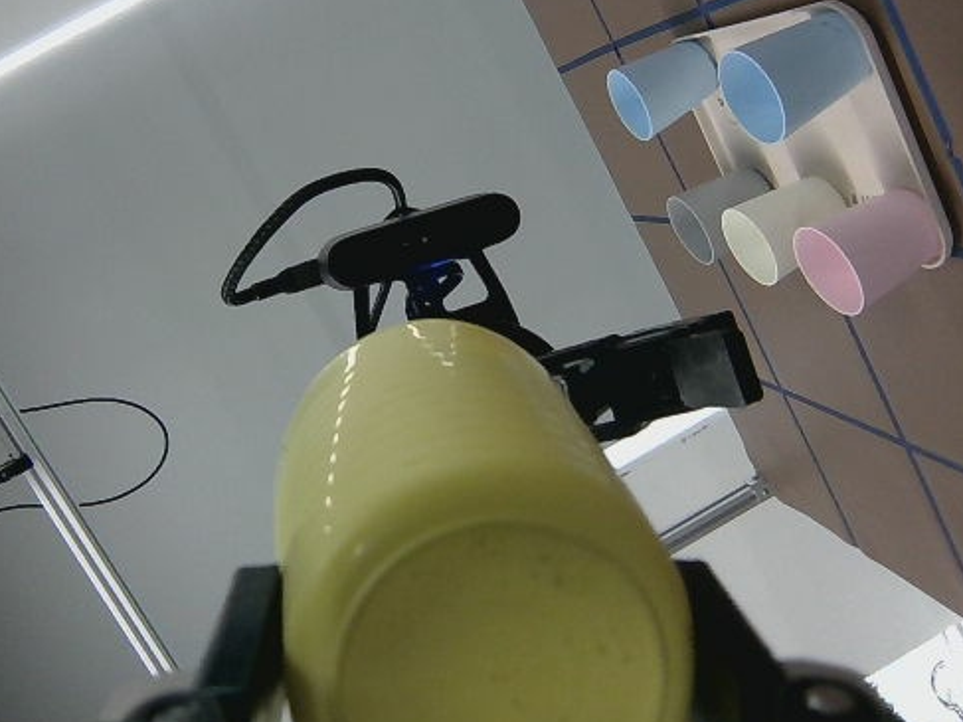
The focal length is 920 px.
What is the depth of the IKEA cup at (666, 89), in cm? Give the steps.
Actual size: about 6.6 cm
Edge pixels: (651, 54), (679, 118)
Size in the image = sqrt((679 - 651)^2 + (118 - 54)^2) = 70 px
Depth = focal length * actual size / size in the image = 920 * 6.6 / 70 = 86.7 cm
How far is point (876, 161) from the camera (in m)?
0.713
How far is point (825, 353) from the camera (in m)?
0.983
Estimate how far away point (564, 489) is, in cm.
12.5
